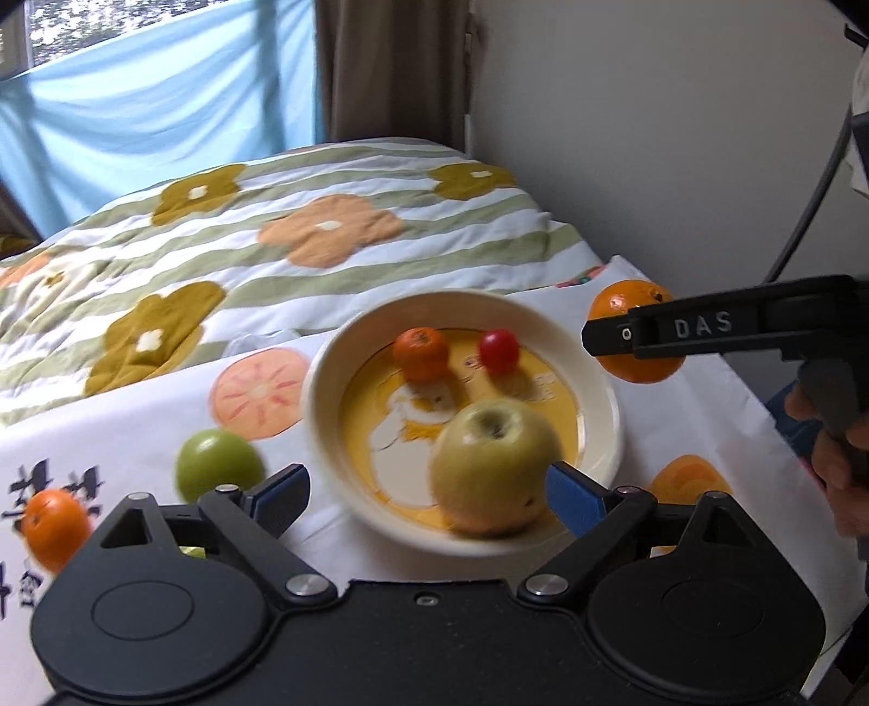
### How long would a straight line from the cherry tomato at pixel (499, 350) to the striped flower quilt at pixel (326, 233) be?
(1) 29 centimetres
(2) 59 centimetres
(2)

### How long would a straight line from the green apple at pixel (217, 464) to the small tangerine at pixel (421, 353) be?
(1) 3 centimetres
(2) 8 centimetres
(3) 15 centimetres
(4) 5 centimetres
(3)

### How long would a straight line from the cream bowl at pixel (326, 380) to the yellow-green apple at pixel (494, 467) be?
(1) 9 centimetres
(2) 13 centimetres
(2)

